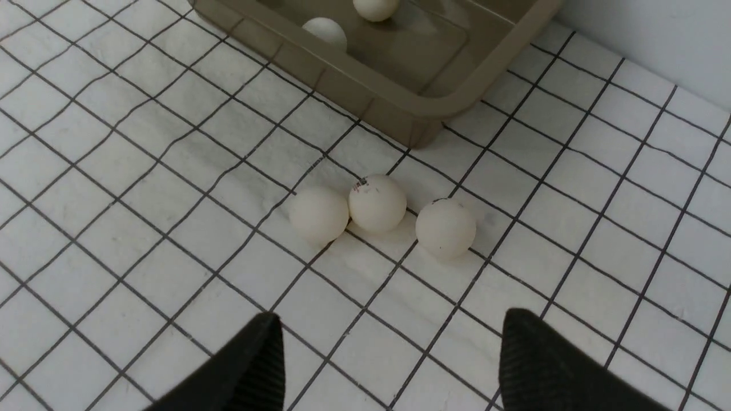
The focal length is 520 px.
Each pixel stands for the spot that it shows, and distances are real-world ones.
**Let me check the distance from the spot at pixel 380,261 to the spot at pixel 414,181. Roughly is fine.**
0.07 meters

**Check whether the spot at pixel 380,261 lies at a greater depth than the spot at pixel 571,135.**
no

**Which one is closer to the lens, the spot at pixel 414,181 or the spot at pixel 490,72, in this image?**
the spot at pixel 490,72

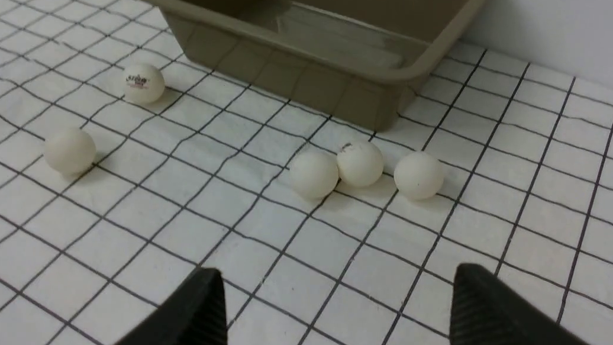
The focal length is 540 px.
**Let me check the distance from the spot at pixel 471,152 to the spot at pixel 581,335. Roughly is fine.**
0.18 meters

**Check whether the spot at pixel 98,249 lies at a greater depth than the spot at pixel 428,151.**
no

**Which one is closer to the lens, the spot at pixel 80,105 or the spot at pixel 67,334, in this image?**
the spot at pixel 67,334

